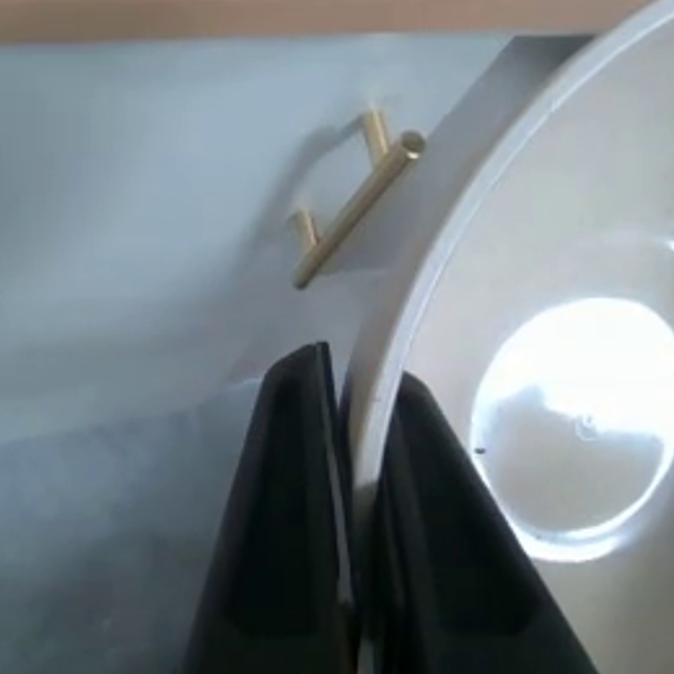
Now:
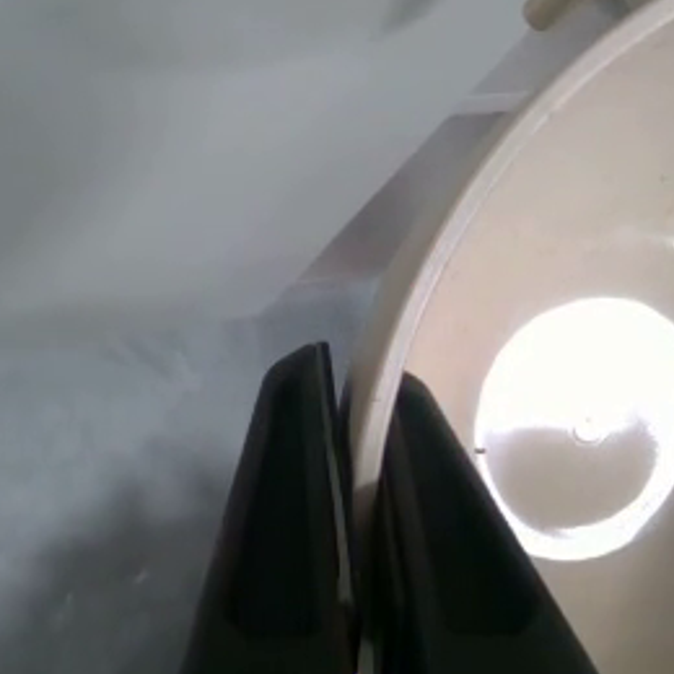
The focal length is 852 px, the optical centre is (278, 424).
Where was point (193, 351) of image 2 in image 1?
[151, 431]
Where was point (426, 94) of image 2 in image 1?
[272, 299]
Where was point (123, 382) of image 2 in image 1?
[93, 458]
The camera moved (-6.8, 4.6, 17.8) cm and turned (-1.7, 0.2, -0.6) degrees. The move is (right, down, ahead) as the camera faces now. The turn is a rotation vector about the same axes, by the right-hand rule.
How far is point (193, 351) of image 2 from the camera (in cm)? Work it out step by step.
In image 1: (151, 431)
Lens distortion: small
With the camera's turn undone = (151, 431) rotated by (1.7, -0.2, 0.6) degrees = (148, 404)
Disparity in y = 404 - 351 = 53 px
Pixels from centre = 404 - 424 = -20 px
Depth = (focal length · move down - pixels from centre · move ahead) / disparity = (852 · 4.6 - (-20) · 17.8) / 53 = (3919.2 - (-356)) / 53 = 4275.2 / 53 = 80.7 cm
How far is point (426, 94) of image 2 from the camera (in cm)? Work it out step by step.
In image 1: (272, 299)
Lens distortion: small
With the camera's turn undone = (272, 299) rotated by (1.7, -0.2, 0.6) degrees = (270, 273)
Disparity in y = 273 - 94 = 179 px
Pixels from centre = 273 - 424 = -151 px
Depth = (focal length · move down - pixels from centre · move ahead) / disparity = (852 · 4.6 - (-151) · 17.8) / 179 = (3919.2 - (-2687.8)) / 179 = 6607 / 179 = 36.9 cm
